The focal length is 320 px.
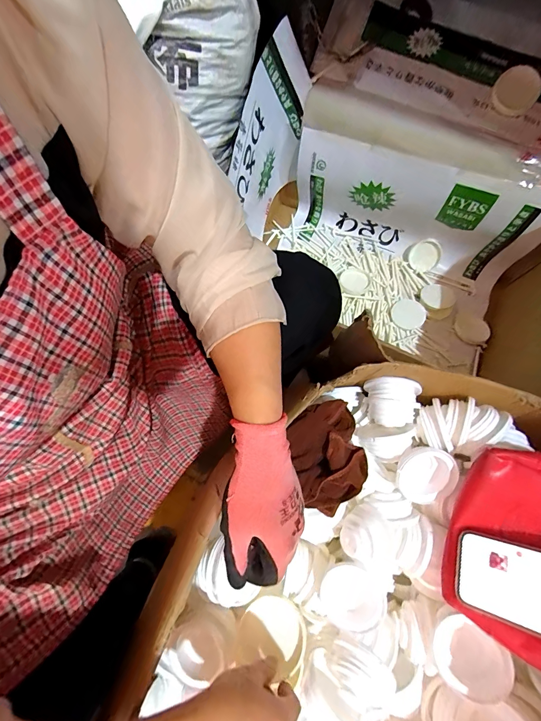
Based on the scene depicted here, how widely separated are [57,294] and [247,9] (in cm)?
52.8

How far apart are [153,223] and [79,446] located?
25.4 cm

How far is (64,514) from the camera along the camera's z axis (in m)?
0.360

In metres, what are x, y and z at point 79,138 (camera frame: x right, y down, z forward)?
(-0.107, -0.124, 0.179)

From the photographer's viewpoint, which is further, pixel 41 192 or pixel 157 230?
pixel 157 230

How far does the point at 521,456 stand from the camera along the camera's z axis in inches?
13.77

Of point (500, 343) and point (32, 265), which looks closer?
point (32, 265)

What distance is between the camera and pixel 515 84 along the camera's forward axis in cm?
59.3

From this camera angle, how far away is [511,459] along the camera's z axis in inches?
13.85

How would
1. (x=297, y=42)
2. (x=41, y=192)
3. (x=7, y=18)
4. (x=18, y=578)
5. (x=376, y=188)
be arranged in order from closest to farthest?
(x=7, y=18)
(x=41, y=192)
(x=18, y=578)
(x=297, y=42)
(x=376, y=188)

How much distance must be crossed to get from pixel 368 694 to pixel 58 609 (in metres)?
0.342

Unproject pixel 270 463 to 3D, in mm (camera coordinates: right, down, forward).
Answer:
(0, 86, 266)

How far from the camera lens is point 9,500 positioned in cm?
33.5

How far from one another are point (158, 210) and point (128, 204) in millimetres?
21

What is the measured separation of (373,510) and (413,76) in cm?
76.8

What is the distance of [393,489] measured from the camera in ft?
1.372

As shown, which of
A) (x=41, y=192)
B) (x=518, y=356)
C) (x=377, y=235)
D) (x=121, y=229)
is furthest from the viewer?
(x=518, y=356)

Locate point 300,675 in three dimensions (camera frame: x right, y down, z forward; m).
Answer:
(0.035, 0.359, 0.365)

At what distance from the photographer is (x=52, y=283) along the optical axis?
0.213 metres

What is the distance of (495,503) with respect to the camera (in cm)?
35.4

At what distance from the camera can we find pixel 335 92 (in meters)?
0.630

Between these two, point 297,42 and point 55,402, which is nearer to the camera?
point 55,402

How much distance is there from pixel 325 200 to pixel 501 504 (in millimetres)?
763
